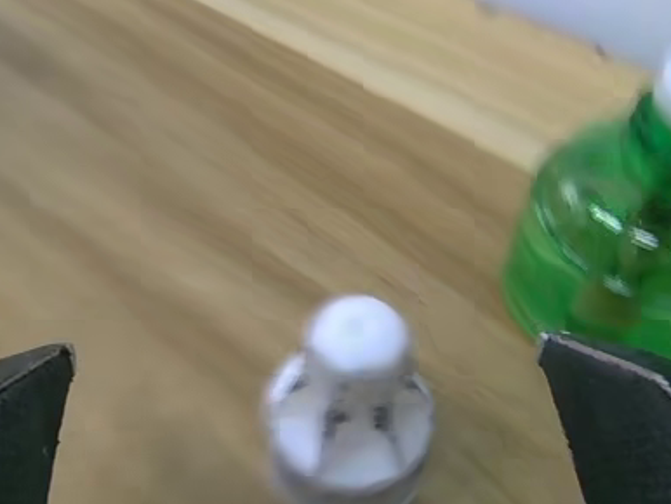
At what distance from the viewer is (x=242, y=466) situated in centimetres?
11.6

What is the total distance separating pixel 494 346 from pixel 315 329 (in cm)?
5.3

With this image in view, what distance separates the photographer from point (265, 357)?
0.431 feet

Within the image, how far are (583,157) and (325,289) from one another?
0.179ft

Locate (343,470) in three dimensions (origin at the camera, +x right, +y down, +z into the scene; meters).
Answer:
(0.001, 0.033, 0.103)

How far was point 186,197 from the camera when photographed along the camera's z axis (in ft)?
0.518

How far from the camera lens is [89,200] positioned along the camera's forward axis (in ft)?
0.507

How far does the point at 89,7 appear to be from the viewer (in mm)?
207

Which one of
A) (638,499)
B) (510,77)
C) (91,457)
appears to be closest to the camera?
(638,499)

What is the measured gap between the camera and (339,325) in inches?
3.85

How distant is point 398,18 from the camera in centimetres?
21.6

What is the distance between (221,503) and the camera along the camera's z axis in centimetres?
11.1

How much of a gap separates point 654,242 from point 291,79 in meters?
0.107

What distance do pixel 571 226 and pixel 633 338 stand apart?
0.076ft

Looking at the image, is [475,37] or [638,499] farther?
[475,37]

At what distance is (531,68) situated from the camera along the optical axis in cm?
20.3

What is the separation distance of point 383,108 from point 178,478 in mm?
113

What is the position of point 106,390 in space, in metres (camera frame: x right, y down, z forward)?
(-0.043, 0.026, 0.123)

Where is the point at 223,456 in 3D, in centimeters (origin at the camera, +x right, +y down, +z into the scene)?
(-2.0, 3.6, 11.7)

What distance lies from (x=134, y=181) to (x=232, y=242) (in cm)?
3.1

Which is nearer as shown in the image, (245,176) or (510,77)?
(245,176)

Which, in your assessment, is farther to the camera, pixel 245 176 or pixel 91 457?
pixel 245 176

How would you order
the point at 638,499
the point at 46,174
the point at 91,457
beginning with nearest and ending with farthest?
the point at 638,499 < the point at 91,457 < the point at 46,174
